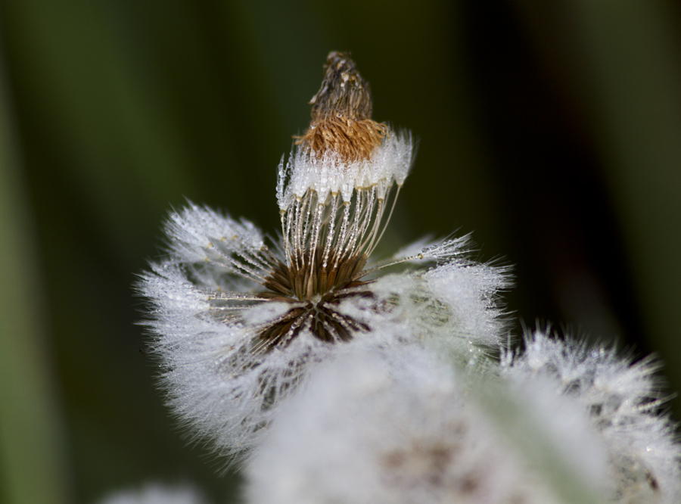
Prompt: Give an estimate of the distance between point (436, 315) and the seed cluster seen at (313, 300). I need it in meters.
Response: 0.010

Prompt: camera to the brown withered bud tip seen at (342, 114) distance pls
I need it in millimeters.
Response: 68

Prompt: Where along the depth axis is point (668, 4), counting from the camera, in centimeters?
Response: 7.7

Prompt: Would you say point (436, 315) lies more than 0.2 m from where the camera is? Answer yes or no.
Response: no

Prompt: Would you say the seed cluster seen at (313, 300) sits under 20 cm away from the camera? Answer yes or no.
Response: yes

